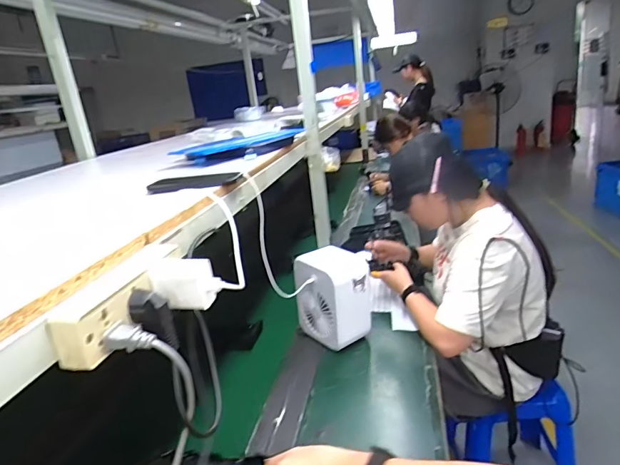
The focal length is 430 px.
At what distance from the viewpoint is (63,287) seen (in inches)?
15.00

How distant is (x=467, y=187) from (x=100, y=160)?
1.26 m

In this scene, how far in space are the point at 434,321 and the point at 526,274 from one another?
26.9cm

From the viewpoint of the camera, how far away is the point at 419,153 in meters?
1.12

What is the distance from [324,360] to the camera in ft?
3.32

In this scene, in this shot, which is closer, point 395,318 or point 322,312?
point 322,312

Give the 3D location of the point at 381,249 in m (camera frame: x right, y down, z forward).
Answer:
(0.223, 0.055, 1.348)

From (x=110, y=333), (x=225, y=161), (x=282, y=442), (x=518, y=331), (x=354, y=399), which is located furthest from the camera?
(x=518, y=331)

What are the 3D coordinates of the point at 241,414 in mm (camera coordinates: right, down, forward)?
(-145, 386, 916)

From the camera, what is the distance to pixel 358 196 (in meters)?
2.53

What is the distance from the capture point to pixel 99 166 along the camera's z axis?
1.50m

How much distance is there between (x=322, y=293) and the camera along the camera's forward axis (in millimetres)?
1004

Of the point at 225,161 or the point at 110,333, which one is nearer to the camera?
the point at 110,333

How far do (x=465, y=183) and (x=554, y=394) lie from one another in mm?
698

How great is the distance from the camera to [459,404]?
4.092ft

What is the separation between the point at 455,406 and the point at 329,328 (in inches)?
20.65

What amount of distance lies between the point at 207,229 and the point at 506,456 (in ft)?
3.88

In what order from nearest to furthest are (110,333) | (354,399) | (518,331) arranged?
(110,333) < (354,399) < (518,331)

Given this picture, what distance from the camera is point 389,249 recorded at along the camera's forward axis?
1.35 meters

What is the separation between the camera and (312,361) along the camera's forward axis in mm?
1006

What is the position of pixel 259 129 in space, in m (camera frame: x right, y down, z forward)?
(-0.235, -0.479, 2.005)

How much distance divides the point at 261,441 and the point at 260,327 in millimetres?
361

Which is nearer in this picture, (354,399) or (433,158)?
(354,399)
